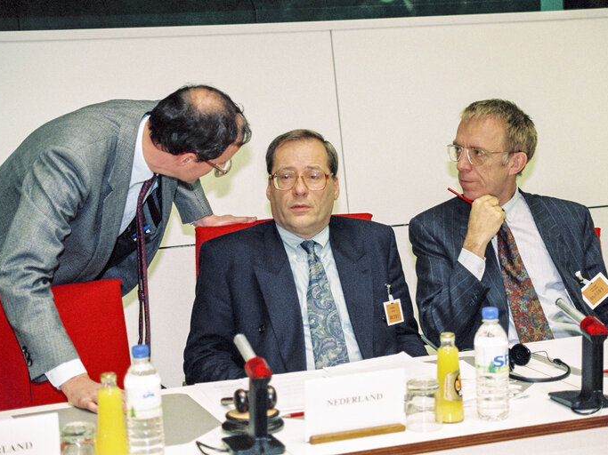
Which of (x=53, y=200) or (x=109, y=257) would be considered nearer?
(x=53, y=200)

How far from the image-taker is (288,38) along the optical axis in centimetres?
346

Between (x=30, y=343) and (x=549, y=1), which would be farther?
(x=549, y=1)

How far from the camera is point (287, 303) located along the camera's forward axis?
7.67ft

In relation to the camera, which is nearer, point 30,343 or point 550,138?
point 30,343

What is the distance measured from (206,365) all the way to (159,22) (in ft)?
6.52

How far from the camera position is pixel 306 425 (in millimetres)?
1451

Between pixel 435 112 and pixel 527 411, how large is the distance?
2274 mm

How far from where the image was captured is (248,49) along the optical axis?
3.43m

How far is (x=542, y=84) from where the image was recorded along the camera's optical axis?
3.69m

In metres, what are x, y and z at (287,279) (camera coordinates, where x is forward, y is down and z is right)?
(2.37, 0.18, -0.06)

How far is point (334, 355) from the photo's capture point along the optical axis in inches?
91.2

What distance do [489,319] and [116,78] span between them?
238cm

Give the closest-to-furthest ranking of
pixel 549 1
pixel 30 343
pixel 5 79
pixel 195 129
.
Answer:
pixel 30 343 < pixel 195 129 < pixel 5 79 < pixel 549 1

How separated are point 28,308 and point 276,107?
1.91 metres

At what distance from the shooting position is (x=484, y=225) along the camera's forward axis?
2.55 meters

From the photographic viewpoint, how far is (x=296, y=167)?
2454mm

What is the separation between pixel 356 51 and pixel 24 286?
2.22m

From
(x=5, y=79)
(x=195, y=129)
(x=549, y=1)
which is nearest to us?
(x=195, y=129)

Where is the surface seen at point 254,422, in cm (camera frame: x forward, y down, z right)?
(144, 41, -10)

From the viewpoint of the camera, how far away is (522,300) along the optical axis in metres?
2.58

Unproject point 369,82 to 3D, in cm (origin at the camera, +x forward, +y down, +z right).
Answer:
(353, -75, 34)

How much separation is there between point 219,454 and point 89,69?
2.38m
